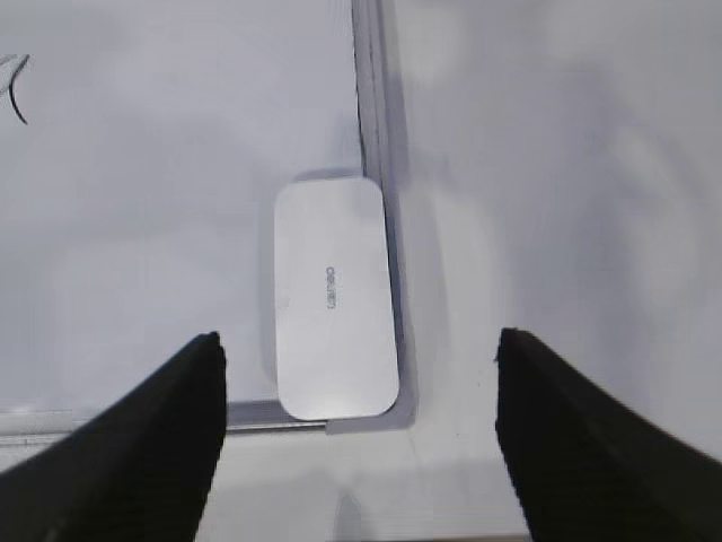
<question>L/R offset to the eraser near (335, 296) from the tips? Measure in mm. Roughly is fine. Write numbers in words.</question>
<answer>Left: nine millimetres</answer>
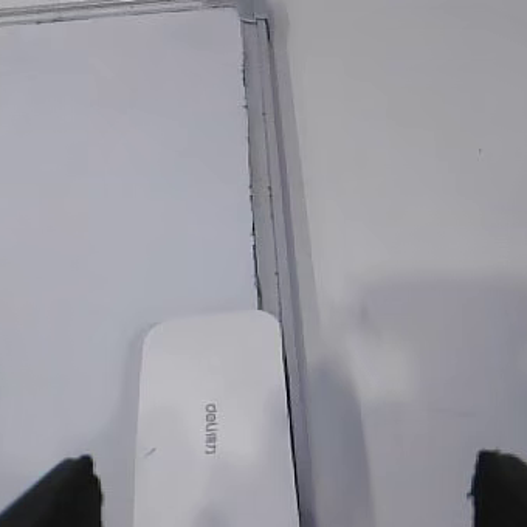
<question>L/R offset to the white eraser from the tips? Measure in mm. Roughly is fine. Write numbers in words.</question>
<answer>Left: twenty-four millimetres</answer>
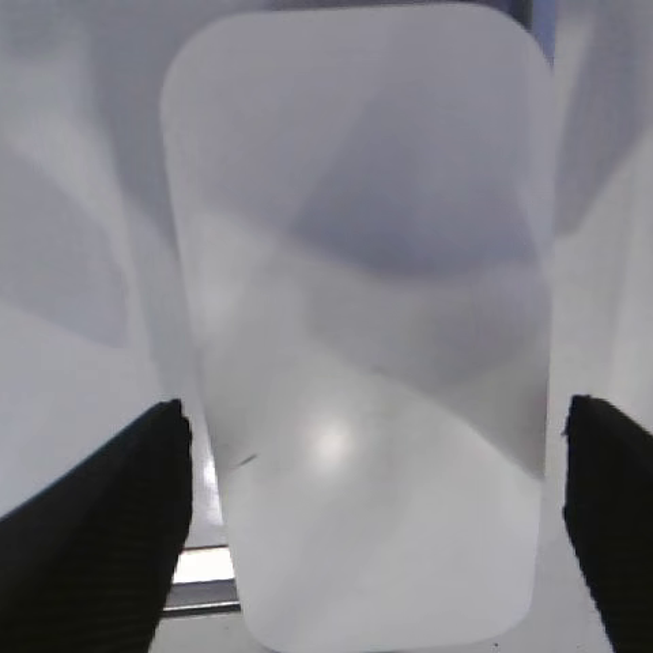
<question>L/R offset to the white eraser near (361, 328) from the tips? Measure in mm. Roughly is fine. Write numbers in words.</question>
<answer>Left: three millimetres</answer>
